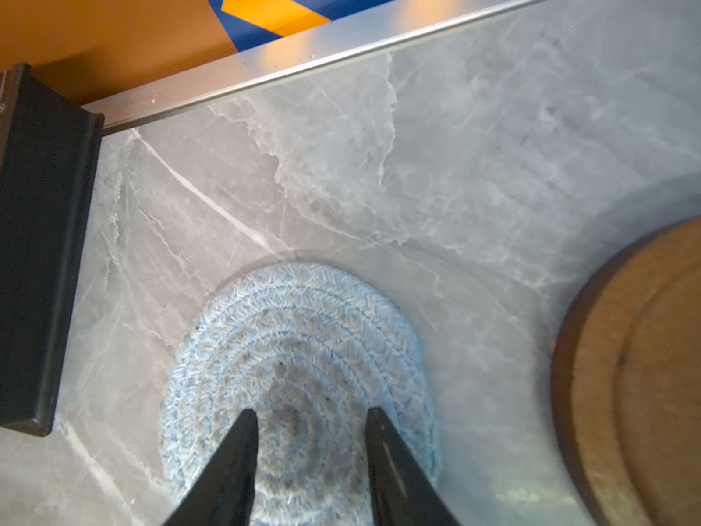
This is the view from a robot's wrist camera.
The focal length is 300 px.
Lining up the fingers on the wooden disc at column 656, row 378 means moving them 9.1cm right and 2.6cm up.
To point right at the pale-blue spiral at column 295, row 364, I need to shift 0.7cm left and 0.6cm up.
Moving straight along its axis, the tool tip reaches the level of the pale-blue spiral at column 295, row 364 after 1.8cm.
